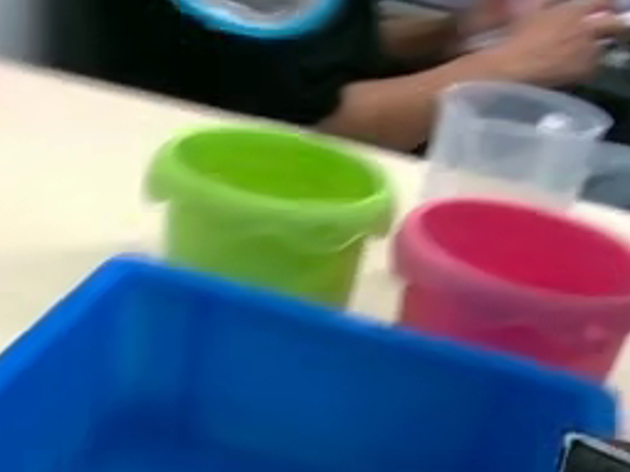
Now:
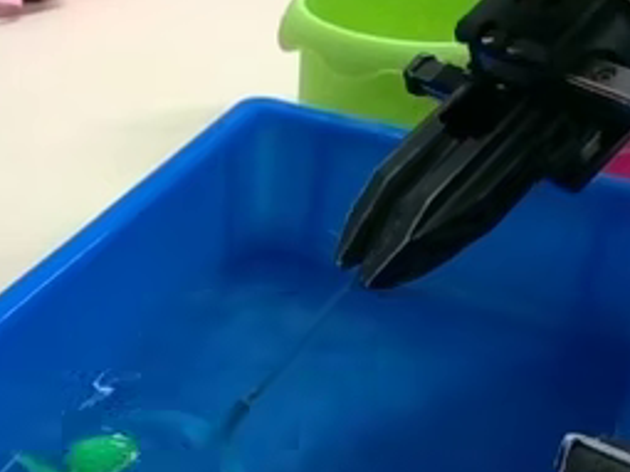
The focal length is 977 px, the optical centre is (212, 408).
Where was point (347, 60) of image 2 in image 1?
[217, 216]
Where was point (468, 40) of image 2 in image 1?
moved
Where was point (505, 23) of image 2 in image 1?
moved
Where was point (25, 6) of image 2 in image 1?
out of view
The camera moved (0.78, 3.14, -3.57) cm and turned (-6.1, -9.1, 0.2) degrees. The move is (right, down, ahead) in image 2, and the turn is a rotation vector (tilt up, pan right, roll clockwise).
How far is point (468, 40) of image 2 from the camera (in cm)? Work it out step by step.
Match in image 1: it moved, so can't triangulate
Estimated depth: about 28.5 cm
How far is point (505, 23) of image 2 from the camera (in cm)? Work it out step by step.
Match in image 1: it moved, so can't triangulate
Estimated depth: about 27.8 cm
